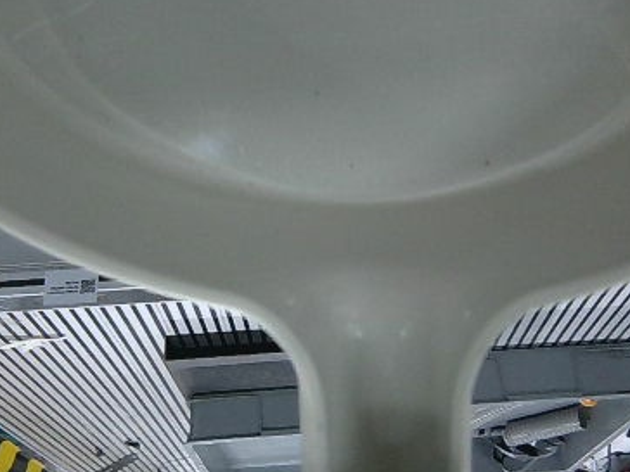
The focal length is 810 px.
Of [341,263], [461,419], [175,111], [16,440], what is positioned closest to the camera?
[461,419]

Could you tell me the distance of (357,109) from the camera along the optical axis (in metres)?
0.20

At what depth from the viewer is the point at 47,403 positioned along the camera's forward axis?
1.35m

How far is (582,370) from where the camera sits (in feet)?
4.11

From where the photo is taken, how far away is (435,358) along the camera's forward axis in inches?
5.72

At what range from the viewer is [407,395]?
14.2 centimetres

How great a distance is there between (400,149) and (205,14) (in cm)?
5.6

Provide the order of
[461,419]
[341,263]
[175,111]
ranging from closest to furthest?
[461,419] < [341,263] < [175,111]

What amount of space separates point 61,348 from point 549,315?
69.8cm

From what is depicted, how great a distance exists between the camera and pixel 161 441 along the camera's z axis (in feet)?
5.26

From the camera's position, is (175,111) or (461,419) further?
(175,111)

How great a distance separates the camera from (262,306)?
150mm

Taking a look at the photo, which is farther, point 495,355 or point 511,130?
point 495,355

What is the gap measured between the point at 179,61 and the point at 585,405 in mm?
1451

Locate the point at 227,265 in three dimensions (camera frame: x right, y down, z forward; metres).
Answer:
(-0.017, 0.006, 0.158)

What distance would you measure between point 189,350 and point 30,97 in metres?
0.99

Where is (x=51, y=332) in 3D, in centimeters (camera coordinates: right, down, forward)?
(-35.8, 13.2, 109.0)

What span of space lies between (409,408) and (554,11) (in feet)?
0.35

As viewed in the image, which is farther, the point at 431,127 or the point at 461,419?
the point at 431,127

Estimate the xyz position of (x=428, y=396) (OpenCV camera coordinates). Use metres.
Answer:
(0.020, 0.029, 0.142)

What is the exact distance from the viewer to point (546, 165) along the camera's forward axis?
7.49 inches

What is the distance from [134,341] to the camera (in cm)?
113.1

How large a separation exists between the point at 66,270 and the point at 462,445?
3.172ft
